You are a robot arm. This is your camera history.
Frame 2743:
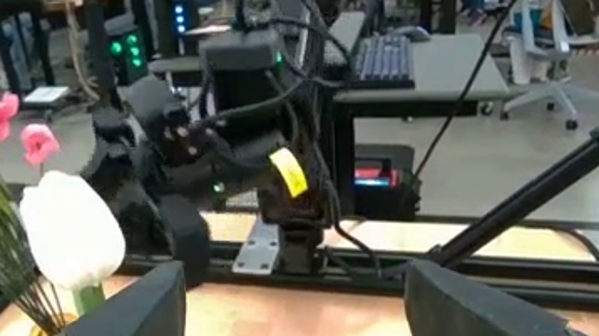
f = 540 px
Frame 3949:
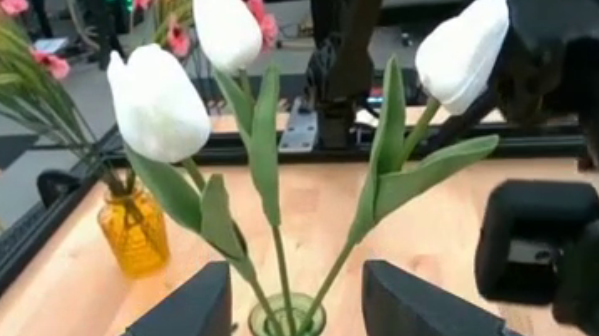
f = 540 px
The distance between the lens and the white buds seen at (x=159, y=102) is 201 millimetres.
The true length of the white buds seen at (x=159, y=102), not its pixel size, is 46 millimetres.
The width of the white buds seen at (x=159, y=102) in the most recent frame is 32 millimetres.
